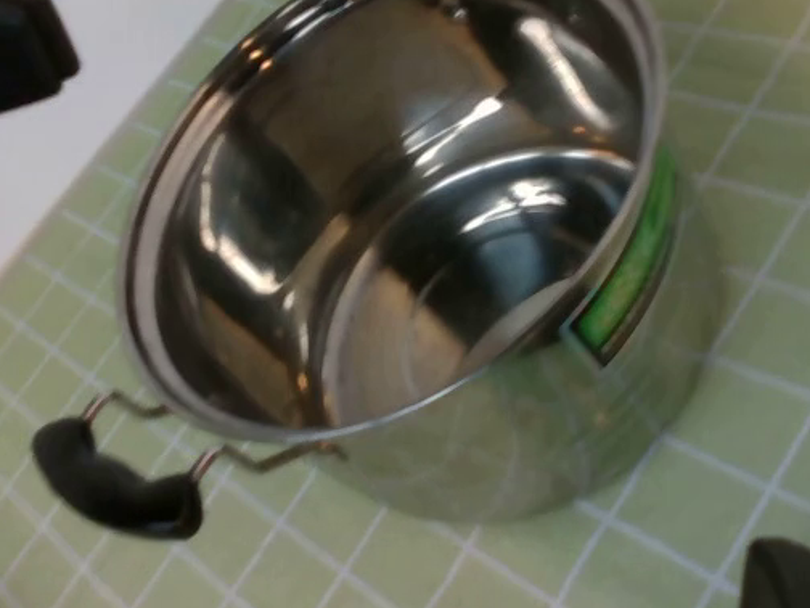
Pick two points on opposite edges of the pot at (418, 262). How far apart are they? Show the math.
True size ≈ 23.4 cm
Edges: (123, 248), (699, 218)
Size in the image = √((699 - 123)² + (248 - 218)²) = 577 px
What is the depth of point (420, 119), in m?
0.472
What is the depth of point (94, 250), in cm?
62.3
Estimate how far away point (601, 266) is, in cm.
30.1
